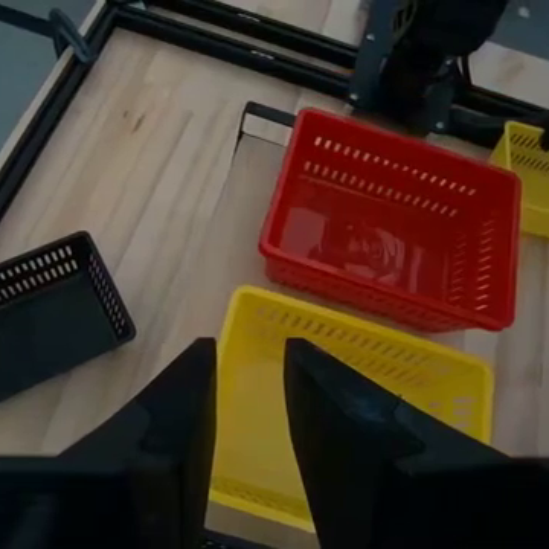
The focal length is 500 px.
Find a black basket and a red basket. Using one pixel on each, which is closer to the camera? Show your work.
Black basket: at (31, 317), depth ≈ 46.7 cm
Red basket: at (389, 235), depth ≈ 36.4 cm
Depths: 36.4 < 46.7
Closer: red basket
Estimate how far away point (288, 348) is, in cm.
10.4
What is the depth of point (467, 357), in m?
0.28
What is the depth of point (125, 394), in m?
0.45
